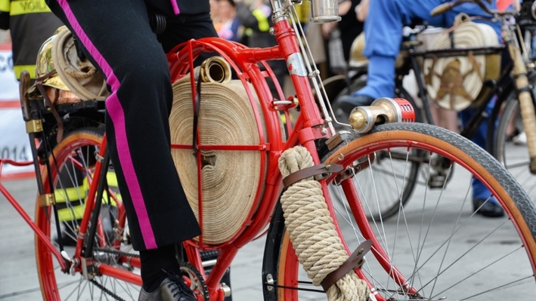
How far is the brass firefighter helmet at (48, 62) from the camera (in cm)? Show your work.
Edge pixels: (61, 26), (62, 89)
True size ≈ 22.0 cm
Size in the image = sqrt((62 - 61)^2 + (89 - 26)^2) = 63 px
Focal length ≈ 790 px
Distance from the camera = focal length * true size / size in the image = 790 * 22.0 / 63 = 275.9 cm
